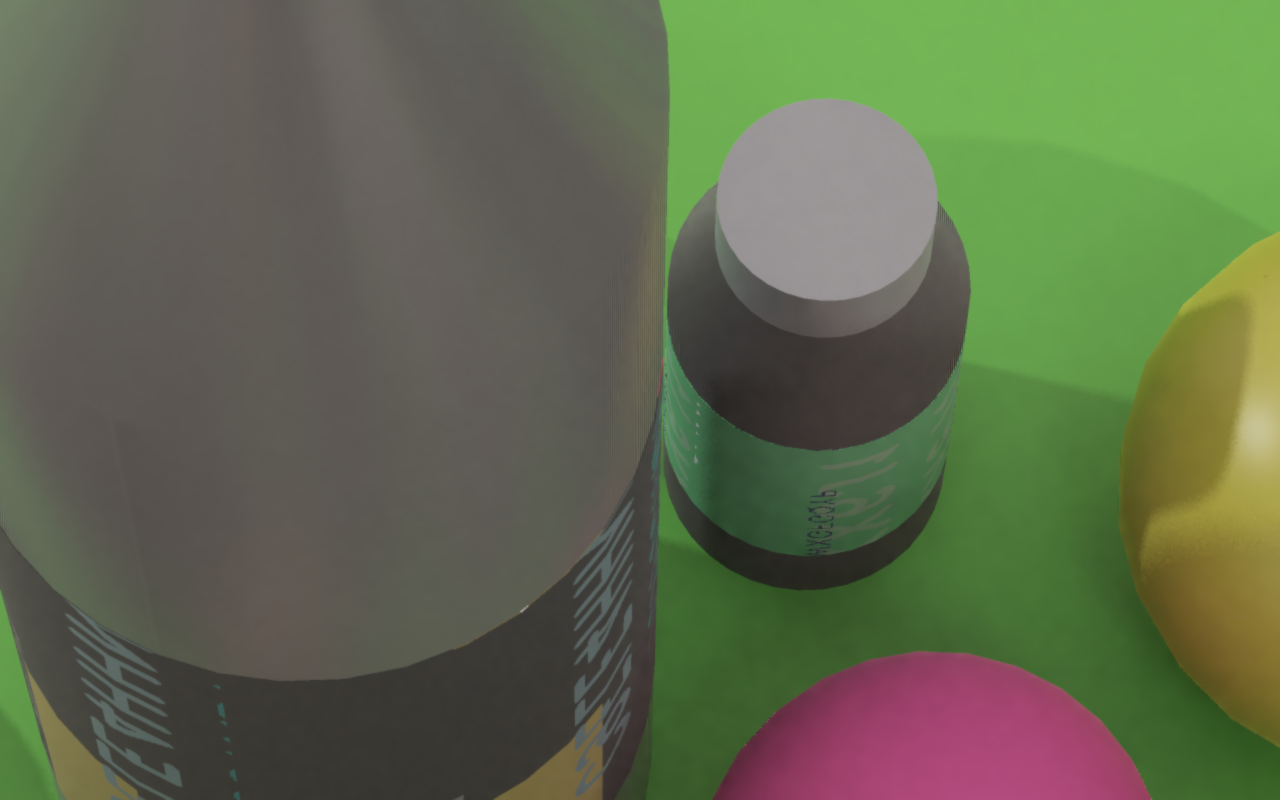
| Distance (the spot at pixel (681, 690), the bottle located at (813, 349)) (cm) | 8.5 |
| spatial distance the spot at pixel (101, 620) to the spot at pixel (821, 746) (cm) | 13.4 |
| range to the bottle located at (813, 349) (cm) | 80.5 |
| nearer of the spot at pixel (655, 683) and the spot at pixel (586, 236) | spot at pixel (586, 236) |
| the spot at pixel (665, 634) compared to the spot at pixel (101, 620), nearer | spot at pixel (101, 620) |
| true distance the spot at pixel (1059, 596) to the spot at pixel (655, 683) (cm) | 6.2 |
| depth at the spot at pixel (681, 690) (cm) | 87.1 |
